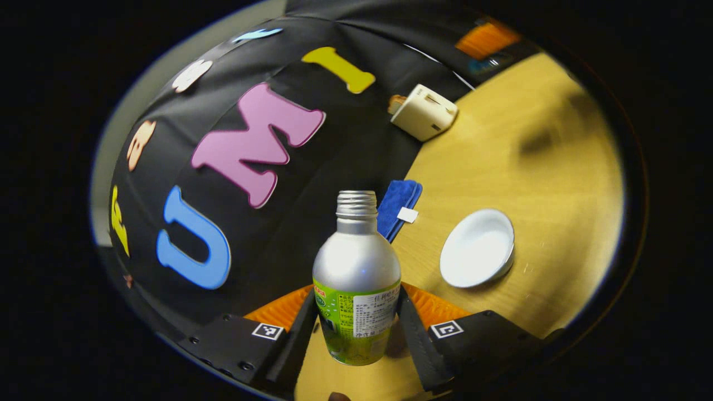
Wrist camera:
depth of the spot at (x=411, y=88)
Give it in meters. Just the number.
0.461

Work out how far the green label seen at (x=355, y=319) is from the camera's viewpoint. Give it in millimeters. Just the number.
91

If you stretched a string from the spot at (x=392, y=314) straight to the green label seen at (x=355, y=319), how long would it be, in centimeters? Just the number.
3.2

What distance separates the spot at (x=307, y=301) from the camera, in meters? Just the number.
0.106

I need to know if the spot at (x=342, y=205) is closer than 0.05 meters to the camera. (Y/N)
N

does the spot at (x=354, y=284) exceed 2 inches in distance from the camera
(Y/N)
Y

